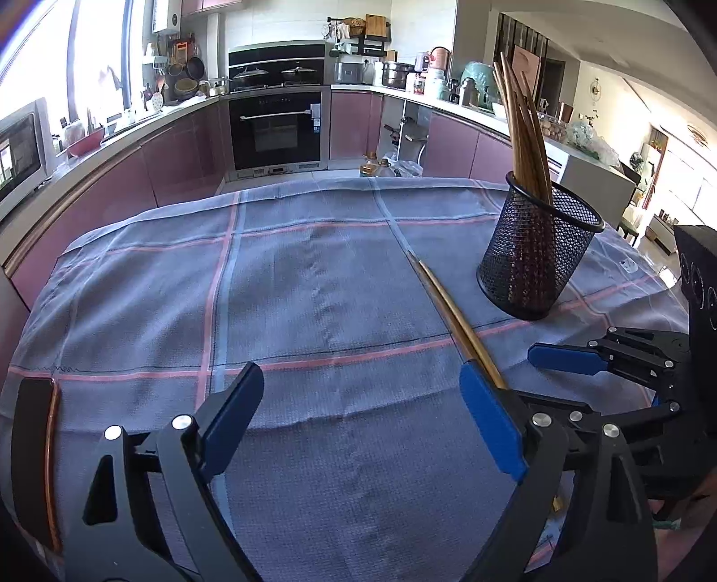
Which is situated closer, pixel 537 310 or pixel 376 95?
pixel 537 310

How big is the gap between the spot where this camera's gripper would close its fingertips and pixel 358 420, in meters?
0.036

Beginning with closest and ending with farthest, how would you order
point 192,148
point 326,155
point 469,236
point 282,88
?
point 469,236
point 192,148
point 282,88
point 326,155

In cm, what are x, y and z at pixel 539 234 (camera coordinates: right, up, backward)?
(12.2, 3.8, -15.8)

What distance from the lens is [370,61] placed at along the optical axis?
1983 millimetres

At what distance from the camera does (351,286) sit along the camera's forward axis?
0.685 ft

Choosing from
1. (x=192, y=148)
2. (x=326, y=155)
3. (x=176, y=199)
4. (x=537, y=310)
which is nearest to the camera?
(x=537, y=310)

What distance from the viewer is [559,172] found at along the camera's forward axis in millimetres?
562

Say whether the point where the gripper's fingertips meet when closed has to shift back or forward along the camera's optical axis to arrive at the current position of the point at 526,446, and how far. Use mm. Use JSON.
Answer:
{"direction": "back", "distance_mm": 70}

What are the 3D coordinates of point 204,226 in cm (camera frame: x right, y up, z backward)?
(-16.6, 6.6, -25.3)

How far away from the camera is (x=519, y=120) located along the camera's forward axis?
0.544 ft

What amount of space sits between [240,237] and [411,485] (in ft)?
0.801

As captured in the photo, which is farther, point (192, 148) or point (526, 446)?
point (192, 148)

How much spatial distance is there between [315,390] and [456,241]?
8.03 inches

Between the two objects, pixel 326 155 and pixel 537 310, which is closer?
pixel 537 310

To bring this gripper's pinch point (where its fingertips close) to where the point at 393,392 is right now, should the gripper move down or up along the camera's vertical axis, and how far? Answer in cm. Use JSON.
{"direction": "down", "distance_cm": 2.4}

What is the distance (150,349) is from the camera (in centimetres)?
14.6

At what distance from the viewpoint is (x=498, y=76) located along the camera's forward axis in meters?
0.168

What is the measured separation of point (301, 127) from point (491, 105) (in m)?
1.454

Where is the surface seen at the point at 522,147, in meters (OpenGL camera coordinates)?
(0.128, 0.113, -0.171)

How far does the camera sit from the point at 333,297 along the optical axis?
0.651ft

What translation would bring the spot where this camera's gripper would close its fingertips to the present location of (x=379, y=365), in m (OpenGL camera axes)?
(0.011, -0.011, -0.031)

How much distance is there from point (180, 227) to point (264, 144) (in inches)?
83.29

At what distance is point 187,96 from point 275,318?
8.603 feet

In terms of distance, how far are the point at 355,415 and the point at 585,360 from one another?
0.148m

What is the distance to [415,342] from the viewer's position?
176 mm

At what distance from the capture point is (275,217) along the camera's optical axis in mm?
268
